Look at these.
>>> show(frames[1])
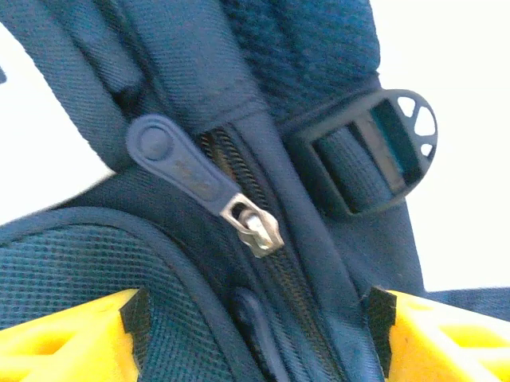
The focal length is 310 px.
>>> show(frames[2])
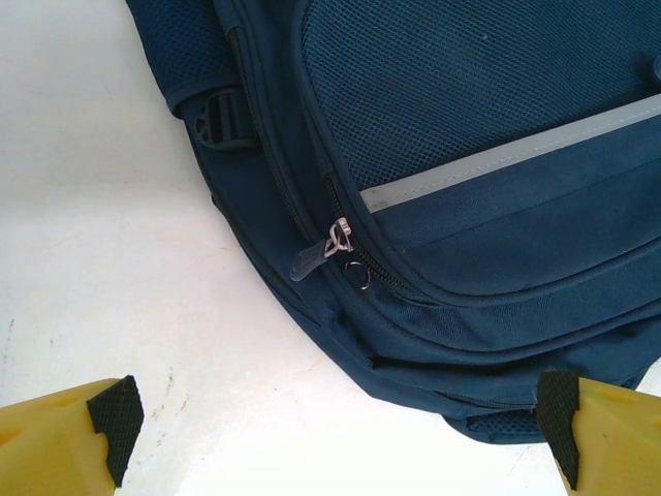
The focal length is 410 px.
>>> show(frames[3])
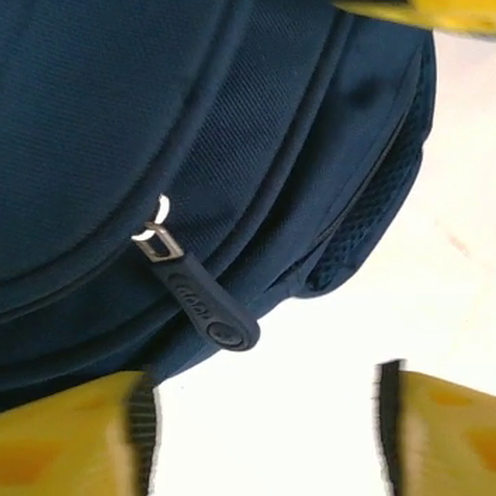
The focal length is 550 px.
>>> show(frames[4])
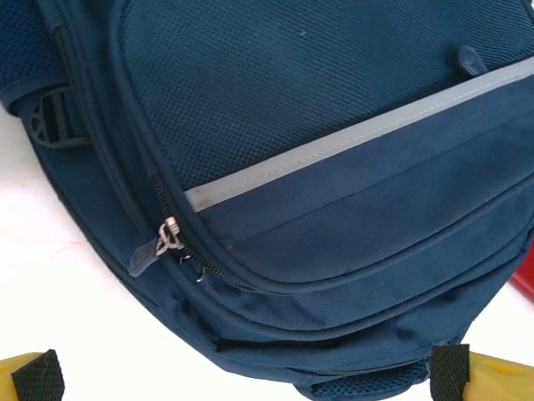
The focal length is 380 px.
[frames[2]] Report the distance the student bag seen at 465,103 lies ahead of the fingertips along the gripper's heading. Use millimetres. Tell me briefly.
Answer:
About 112 mm, forward only.
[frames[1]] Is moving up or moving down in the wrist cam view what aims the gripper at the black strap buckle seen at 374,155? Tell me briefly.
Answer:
Move the hand up.
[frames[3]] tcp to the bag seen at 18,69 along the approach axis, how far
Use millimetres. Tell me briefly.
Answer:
That'd be 23 mm.
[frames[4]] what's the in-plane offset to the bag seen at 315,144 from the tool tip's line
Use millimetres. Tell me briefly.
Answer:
31 mm to the right and 35 mm up, then it's aligned.
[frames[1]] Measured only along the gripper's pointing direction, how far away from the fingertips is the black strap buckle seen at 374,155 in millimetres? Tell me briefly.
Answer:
Something like 24 mm.
